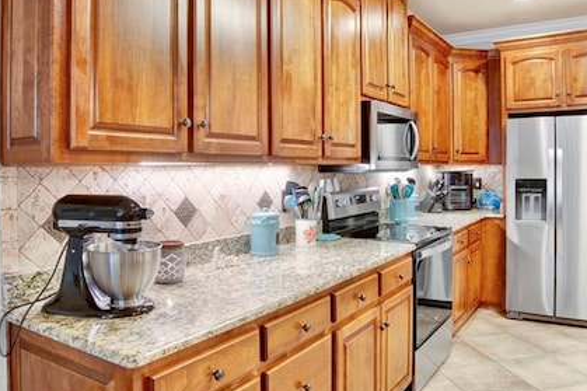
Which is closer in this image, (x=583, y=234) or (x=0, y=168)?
(x=0, y=168)

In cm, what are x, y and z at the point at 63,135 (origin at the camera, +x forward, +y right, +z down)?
(119, -59, -16)

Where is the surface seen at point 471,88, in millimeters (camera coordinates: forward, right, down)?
(4271, 1681, -1009)

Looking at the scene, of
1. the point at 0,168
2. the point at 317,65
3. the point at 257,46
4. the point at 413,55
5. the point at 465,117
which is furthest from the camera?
the point at 465,117

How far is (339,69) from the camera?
90.9 inches

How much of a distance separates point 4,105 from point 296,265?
118 cm

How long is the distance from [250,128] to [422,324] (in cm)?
158

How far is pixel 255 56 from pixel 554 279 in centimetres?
325

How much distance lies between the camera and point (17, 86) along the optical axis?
129 cm

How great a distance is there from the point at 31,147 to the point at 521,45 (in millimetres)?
3877

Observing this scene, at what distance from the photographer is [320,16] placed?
7.08ft

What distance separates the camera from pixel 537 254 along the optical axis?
12.5 feet

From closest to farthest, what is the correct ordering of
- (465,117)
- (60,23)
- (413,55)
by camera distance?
(60,23), (413,55), (465,117)

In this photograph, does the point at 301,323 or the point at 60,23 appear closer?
the point at 60,23

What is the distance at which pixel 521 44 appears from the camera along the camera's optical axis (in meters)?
3.82

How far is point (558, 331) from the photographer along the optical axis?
3.67 metres

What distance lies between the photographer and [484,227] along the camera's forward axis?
407cm

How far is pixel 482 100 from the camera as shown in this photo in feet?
14.1

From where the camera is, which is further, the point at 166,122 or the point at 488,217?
the point at 488,217

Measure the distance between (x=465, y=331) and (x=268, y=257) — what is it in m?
2.26

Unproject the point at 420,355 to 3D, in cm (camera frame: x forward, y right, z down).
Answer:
(262, 71, 89)

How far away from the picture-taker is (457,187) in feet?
14.1

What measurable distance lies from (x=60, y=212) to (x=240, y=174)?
41.3 inches
